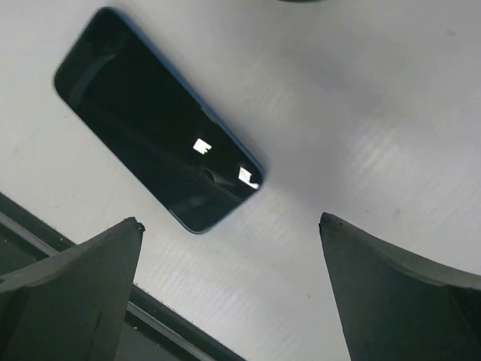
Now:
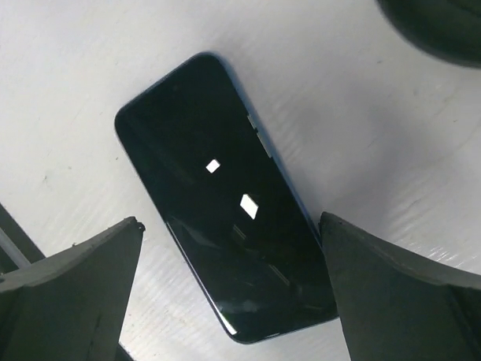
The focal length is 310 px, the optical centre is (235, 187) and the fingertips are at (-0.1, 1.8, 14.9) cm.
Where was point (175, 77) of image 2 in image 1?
[87, 34]
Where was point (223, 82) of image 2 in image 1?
[121, 28]
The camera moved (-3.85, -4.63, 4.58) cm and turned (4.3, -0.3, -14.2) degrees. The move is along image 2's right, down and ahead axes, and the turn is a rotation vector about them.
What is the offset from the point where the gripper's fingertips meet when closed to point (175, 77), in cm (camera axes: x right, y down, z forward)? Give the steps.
Match in image 1: (87, 34)
Lens distortion: small
With the camera's turn undone = (87, 34) rotated by (-4.3, 0.3, 14.2) degrees = (132, 32)
Shift in y = 32 - 77 = -45 px
Pixels from centre = 32 - 187 = -155 px
Depth = (focal length × move down - pixels from centre × move ahead) / shift = (310 × (-4.63) - (-155) × 4.58) / (-45) = (-1435.3 - (-709.9)) / (-45) = -725.4 / (-45) = 16.1 cm
Right of the camera = (x - centre x) × depth / focal length = (175 - 235) × 16.1 / 310 = -3.1 cm
Down from the camera = (y - centre y) × depth / focal length = (77 - 187) × 16.1 / 310 = -5.7 cm
Offset = (right, down, depth) - fingertips = (-3.1, -5.7, 16.1) - (-0.1, 1.8, 14.9) = (-3.0, -7.5, 1.2) cm
If I closed now, would that point be between the fingertips? no
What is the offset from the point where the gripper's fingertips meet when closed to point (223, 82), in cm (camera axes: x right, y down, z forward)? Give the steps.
Match in image 1: (121, 28)
Lens distortion: small
With the camera's turn undone = (121, 28) rotated by (-4.3, 0.3, 14.2) degrees = (165, 35)
Shift in x = 165 - 223 = -58 px
Pixels from centre = 165 - 235 = -70 px
Depth = (focal length × move right - pixels from centre × move ahead) / shift = (310 × (-3.85) - (-70) × 4.58) / (-58) = (-1193.5 - (-320.6)) / (-58) = -872.9 / (-58) = 15.0 cm
Right of the camera = (x - centre x) × depth / focal length = (223 - 235) × 15.0 / 310 = -0.6 cm
Down from the camera = (y - centre y) × depth / focal length = (82 - 187) × 15.0 / 310 = -5.1 cm
Offset = (right, down, depth) - fingertips = (-0.6, -5.1, 15.0) - (-0.1, 1.8, 14.9) = (-0.5, -6.9, 0.1) cm
If I closed now, would that point be between the fingertips? no
